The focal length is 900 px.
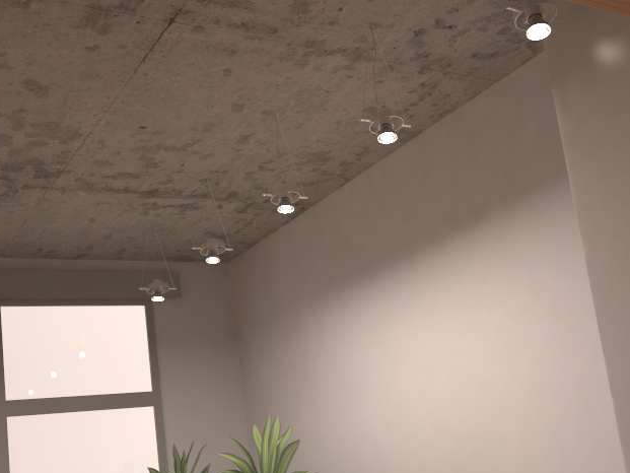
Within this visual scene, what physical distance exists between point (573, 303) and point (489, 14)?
3.99 feet

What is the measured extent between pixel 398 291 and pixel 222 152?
1159 mm

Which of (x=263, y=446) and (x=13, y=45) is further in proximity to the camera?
(x=263, y=446)

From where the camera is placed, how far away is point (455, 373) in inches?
169

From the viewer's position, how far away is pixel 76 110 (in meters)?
3.93

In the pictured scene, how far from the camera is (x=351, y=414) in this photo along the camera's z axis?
5.10 metres

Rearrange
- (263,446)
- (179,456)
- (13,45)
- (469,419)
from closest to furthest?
1. (13,45)
2. (469,419)
3. (263,446)
4. (179,456)

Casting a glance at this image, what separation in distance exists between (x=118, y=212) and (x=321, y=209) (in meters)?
1.18

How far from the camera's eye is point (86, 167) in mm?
4563

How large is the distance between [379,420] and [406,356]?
44 centimetres

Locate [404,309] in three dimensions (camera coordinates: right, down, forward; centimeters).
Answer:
(47, 38, 469)

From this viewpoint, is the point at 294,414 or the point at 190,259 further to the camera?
the point at 190,259

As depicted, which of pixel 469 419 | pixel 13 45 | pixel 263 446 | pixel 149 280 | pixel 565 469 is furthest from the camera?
pixel 149 280

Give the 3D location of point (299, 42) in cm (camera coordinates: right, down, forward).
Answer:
(-6, -76, 357)

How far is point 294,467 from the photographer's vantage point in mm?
5654

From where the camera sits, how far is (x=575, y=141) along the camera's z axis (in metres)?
2.73

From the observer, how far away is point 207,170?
4.77 m

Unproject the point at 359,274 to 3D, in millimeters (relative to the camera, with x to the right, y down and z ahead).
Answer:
(254, 217, 5075)

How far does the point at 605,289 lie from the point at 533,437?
142 centimetres

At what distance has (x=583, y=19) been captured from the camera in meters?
2.73

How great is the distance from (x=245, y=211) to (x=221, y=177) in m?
0.64

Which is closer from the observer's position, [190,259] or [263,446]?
[263,446]

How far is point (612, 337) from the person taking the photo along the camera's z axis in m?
2.57
